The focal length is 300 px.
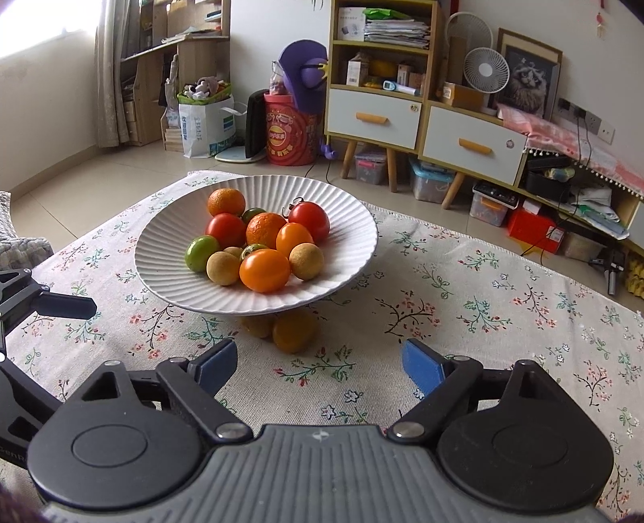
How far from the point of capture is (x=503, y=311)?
0.236m

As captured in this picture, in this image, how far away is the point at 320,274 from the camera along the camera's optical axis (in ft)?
0.718

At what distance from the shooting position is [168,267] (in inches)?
8.64

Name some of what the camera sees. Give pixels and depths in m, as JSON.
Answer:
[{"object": "orange fruit", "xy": [294, 332], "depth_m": 0.192}, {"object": "small tan fruit", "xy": [258, 326], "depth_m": 0.201}, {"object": "white ribbed plate", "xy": [161, 282], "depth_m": 0.197}]

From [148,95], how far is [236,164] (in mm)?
1086

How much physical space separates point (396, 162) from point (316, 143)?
16.52 inches

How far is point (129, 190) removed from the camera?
116.2 cm

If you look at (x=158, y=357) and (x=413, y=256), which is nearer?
(x=158, y=357)

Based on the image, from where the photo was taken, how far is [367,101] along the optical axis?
952 millimetres

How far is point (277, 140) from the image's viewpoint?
4.131 ft

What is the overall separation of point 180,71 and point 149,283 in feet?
5.339

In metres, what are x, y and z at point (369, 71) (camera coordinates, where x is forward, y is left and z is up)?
(0.971, -0.196, 0.791)

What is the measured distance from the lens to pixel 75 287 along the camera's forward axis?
0.231 metres

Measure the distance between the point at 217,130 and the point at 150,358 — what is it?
1.495 metres

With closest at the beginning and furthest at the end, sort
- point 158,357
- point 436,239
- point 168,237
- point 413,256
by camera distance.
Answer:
point 158,357
point 168,237
point 413,256
point 436,239

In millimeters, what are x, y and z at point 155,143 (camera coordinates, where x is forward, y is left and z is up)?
(1724, 1142, 907)

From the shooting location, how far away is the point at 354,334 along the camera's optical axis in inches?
8.26

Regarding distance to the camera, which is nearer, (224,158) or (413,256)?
(413,256)
